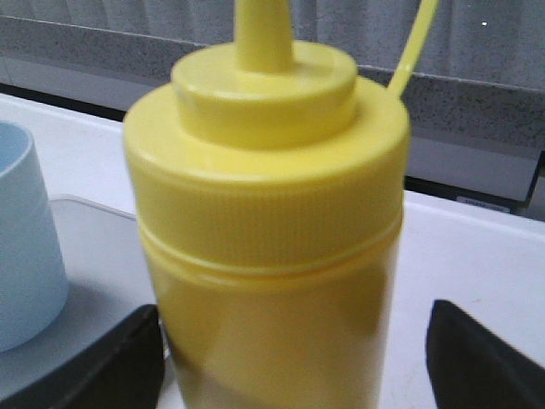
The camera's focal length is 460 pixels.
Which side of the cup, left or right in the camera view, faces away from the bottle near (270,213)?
left
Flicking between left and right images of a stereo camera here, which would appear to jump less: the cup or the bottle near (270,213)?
the cup
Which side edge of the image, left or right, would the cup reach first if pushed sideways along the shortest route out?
left
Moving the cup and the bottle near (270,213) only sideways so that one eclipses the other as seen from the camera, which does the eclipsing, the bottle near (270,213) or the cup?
the bottle
